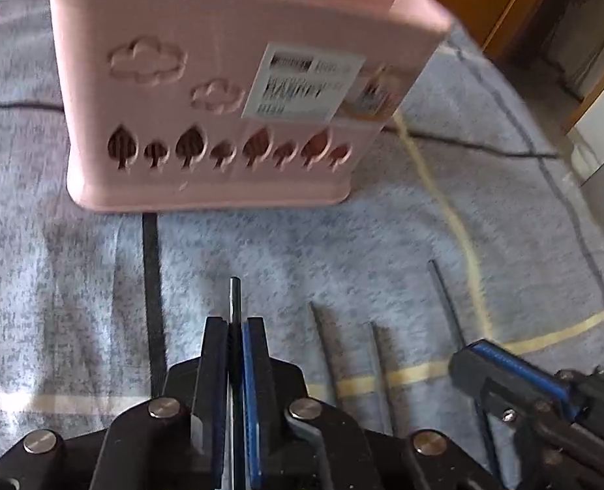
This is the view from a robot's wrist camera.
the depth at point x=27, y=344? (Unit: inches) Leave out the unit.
4.8

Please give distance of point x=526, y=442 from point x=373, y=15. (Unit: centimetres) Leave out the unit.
15.1

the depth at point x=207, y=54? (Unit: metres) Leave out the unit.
0.114

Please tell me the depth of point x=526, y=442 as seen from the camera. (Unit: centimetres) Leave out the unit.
11.0

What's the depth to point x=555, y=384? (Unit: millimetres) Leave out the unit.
133

